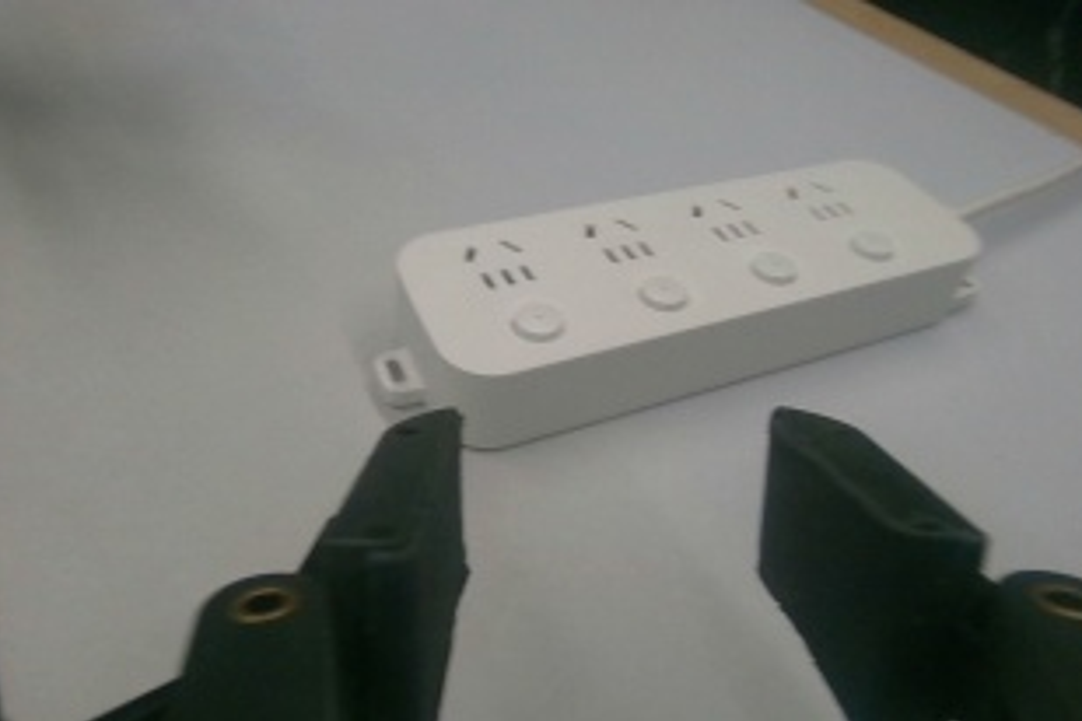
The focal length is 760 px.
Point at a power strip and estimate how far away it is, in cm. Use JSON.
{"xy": [597, 309], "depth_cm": 22.4}
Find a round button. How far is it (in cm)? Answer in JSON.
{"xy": [541, 320], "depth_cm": 21.6}
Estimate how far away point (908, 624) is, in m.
0.074
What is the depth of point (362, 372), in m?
0.241
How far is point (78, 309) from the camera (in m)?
0.247
